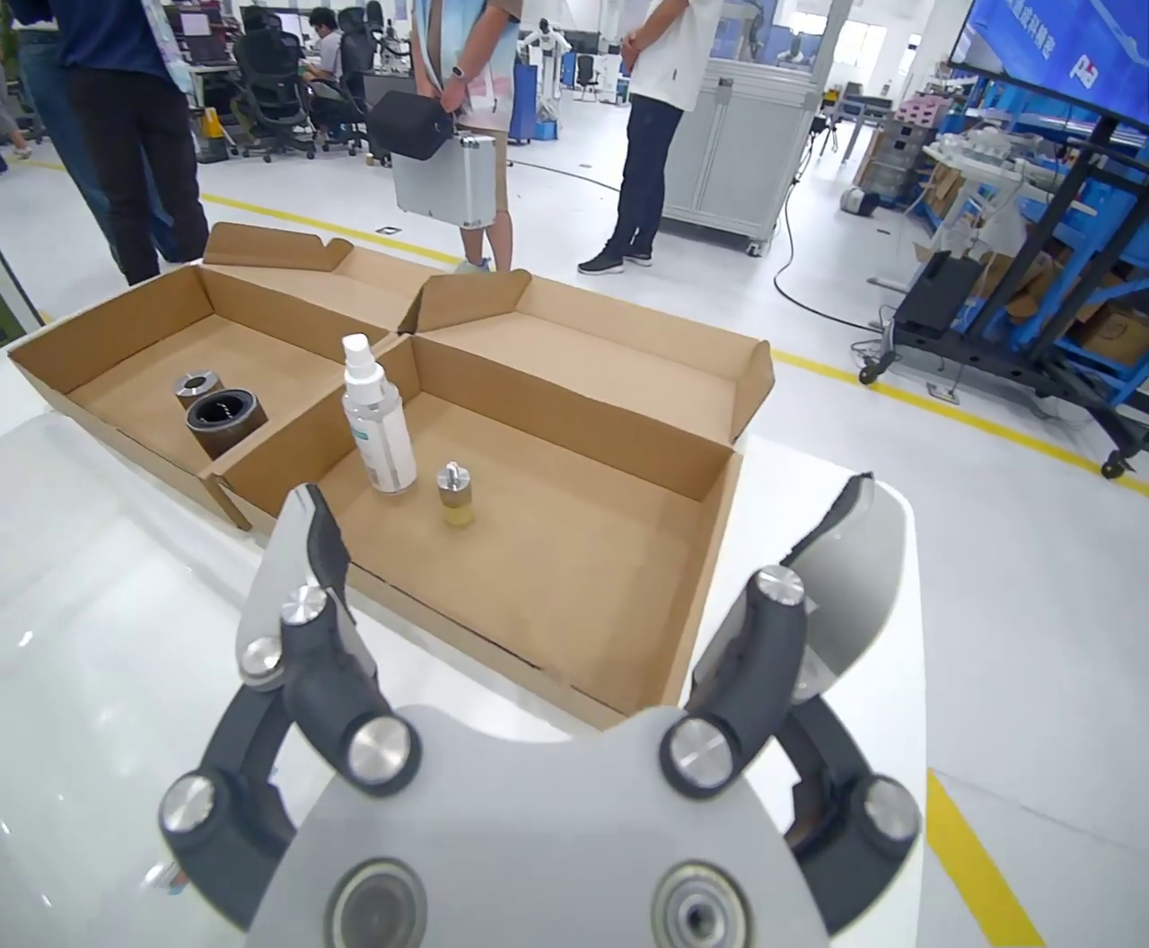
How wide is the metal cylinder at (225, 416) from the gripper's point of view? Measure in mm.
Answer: 50 millimetres.
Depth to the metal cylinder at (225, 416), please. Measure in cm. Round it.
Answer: 34 centimetres.
